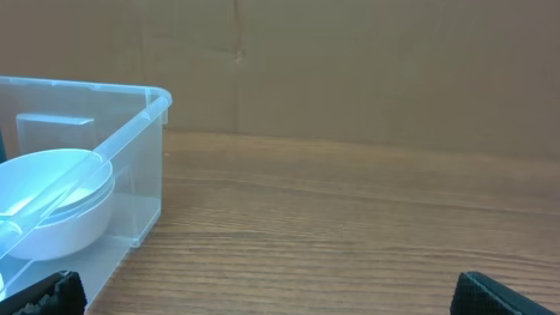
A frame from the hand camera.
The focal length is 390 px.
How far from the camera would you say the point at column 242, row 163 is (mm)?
552 mm.
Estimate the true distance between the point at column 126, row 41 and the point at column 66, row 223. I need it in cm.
Close to 41.8 cm.
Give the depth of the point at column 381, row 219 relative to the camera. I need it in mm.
Its depth is about 446 mm.
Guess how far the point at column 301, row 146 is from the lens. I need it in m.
It's about 0.612 m away.
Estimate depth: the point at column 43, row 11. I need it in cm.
57.1 cm, roughly.
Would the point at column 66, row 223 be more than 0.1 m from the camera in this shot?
Yes.
